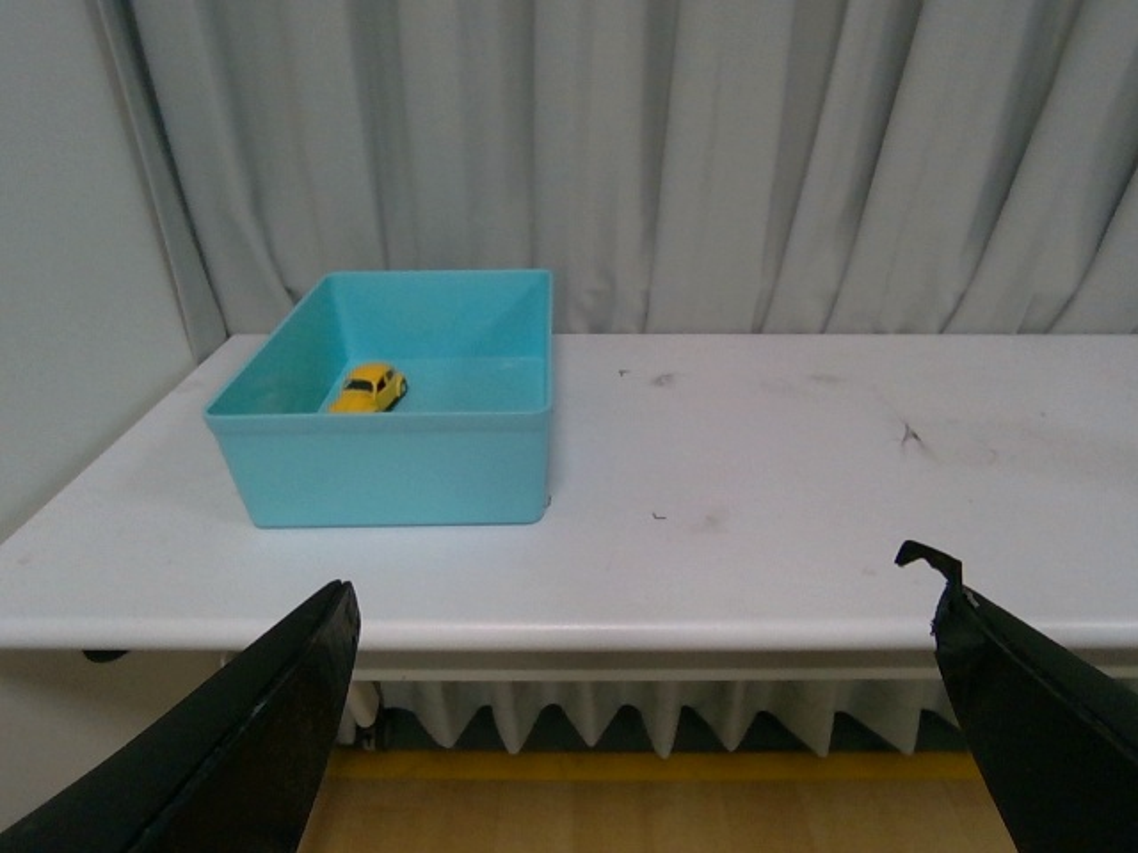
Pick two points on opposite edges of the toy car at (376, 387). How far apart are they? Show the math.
Actual span ≈ 6.0 cm
Edges: (342, 387), (406, 387)
Span in the image = 406 - 342 = 64 px
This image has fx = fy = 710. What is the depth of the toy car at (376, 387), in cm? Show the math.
Depth = focal length × actual span / span in the image = 710 × 6.0 / 64 = 66.6 cm
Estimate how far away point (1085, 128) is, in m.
0.657
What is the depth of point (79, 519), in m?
0.528
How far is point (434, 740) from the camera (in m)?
0.936
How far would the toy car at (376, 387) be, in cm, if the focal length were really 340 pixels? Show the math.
Depth = focal length × actual span / span in the image = 340 × 6.0 / 64 = 31.9 cm
